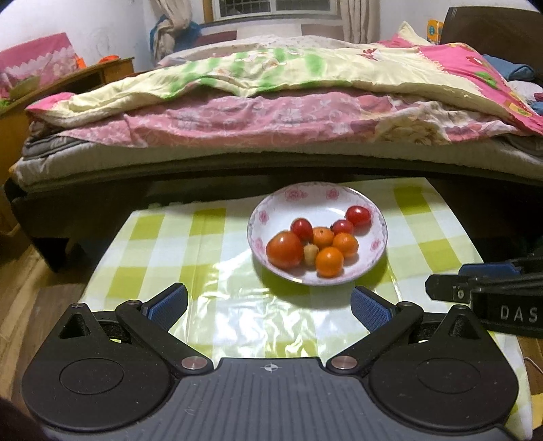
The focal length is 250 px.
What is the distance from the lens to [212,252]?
34.2cm

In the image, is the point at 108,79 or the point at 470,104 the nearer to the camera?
the point at 470,104

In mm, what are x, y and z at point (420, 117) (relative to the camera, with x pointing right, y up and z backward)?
(223, 167, -304)

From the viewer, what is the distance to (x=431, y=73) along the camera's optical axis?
1.278 ft

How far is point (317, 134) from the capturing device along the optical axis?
1.089 ft

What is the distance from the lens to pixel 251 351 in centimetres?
24.1

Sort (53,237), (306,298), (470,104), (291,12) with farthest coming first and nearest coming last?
(291,12), (53,237), (470,104), (306,298)

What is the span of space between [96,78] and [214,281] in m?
1.621

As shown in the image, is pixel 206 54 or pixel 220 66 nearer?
pixel 220 66

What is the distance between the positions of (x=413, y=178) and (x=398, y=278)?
0.591 feet

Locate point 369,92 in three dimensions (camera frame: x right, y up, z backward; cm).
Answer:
(16.2, 22.6, -35.2)

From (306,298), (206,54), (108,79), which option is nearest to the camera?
(306,298)

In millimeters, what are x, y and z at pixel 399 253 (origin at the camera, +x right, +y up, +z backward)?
(173, -33, -311)

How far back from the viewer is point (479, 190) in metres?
0.383

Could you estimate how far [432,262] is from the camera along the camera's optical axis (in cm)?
29.1

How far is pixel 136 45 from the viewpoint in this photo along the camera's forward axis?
1893 mm

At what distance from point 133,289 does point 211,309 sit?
0.391 ft

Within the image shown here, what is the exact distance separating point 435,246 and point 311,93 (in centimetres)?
29.8

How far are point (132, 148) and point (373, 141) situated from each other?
0.395 m

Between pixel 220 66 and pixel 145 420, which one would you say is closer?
pixel 145 420

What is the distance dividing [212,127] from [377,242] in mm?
283

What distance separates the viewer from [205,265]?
0.326 metres

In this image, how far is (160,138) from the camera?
359 mm
